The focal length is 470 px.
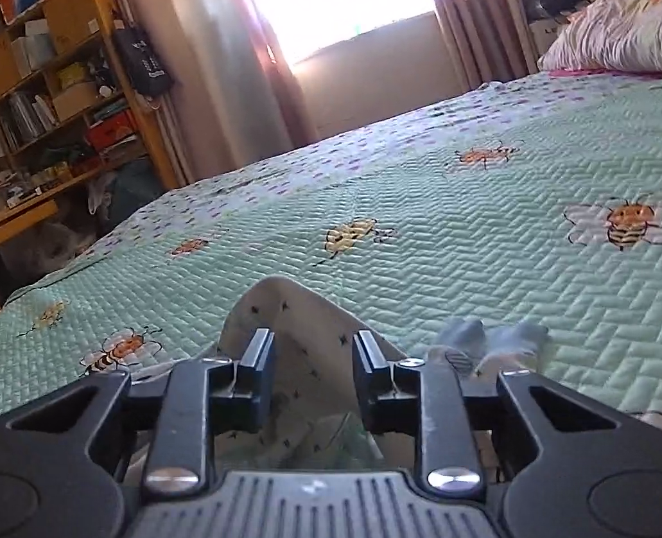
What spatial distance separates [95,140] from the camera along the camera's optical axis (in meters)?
2.202

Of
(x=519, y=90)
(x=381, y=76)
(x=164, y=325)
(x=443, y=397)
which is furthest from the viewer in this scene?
(x=381, y=76)

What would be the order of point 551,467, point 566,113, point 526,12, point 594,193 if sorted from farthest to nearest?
point 526,12
point 566,113
point 594,193
point 551,467

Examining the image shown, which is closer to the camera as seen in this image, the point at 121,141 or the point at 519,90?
the point at 519,90

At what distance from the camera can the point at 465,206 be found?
23.56 inches

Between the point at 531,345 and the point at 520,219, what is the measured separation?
23.4 cm

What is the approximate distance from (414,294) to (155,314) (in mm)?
379

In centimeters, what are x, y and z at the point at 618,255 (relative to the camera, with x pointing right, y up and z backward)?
(24.5, 0.7, -35.7)

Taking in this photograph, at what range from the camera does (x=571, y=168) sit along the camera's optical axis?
0.580 meters

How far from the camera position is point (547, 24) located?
191.6 cm

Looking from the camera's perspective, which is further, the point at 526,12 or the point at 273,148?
the point at 273,148

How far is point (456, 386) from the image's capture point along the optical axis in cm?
8.6

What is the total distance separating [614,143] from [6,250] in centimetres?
236.9

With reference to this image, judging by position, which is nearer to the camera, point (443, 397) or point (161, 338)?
point (443, 397)

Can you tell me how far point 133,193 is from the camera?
2.327m

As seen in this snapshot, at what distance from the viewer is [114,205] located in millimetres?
2326

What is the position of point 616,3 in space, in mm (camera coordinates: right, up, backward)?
(819, 722, -1021)

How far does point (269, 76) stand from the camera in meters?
2.321

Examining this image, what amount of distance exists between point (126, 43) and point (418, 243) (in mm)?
2220

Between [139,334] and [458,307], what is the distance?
1.332 ft

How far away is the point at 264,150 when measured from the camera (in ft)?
8.011

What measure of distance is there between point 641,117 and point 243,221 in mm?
788

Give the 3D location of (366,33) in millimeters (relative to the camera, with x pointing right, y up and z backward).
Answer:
(195, 1215, -2277)
